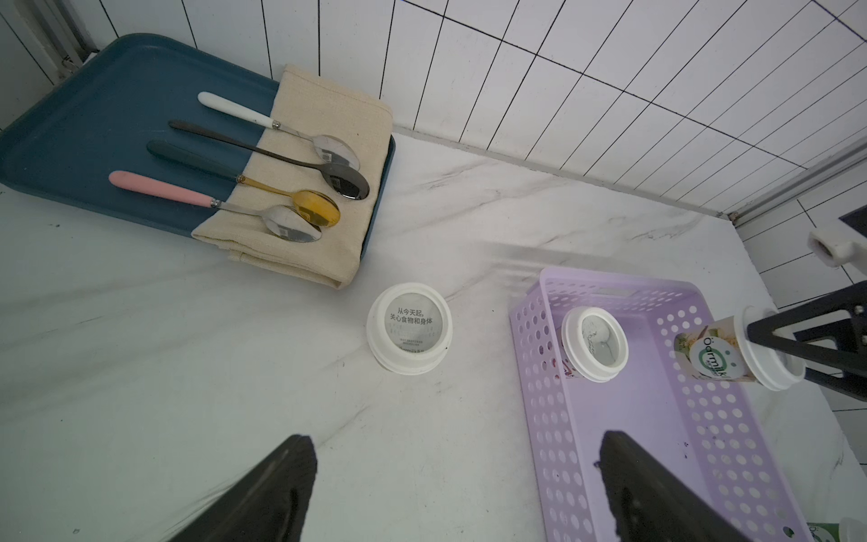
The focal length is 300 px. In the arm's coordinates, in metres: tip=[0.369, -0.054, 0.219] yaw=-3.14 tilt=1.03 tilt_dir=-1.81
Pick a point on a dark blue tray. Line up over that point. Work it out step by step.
Dark blue tray: at (93, 117)
Going straight down, the gripper lands at: (359, 452)
Gap right in the image ≈ -0.291 m
Gap up in the image ≈ 0.265 m
Image right, in the arm's axes = (cos(yaw), sin(yaw)) = (cos(-3.14), sin(-3.14)) = (-1.000, -0.002)
Image up, in the arm's axes = (-sin(yaw), cos(yaw)) = (0.002, -1.000)
Move = gap right × image right + gap up × image up = -0.291 × (-1.000, -0.002) + 0.265 × (0.002, -1.000) = (0.292, -0.264) m
Goal = tip + move = (0.369, -0.054) + (0.292, -0.264) = (0.661, -0.318) m
Length of the move = √(0.292² + (-0.264)²) = 0.394 m
Already lined up (within 0.02 m)? 0.394 ≥ 0.02, so no
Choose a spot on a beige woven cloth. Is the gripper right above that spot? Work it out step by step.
Beige woven cloth: at (328, 117)
Going straight down, the gripper lands at: (359, 452)
Gap right in the image ≈ -0.087 m
Gap up in the image ≈ 0.336 m
Image right, in the arm's axes = (cos(yaw), sin(yaw)) = (cos(-3.14), sin(-3.14)) = (-1.000, -0.002)
Image up, in the arm's axes = (-sin(yaw), cos(yaw)) = (0.002, -1.000)
Move = gap right × image right + gap up × image up = -0.087 × (-1.000, -0.002) + 0.336 × (0.002, -1.000) = (0.088, -0.336) m
Goal = tip + move = (0.369, -0.054) + (0.088, -0.336) = (0.457, -0.390) m
Length of the move = √(0.088² + (-0.336)²) = 0.347 m
Lined up (within 0.02 m)? 0.347 ≥ 0.02, so no
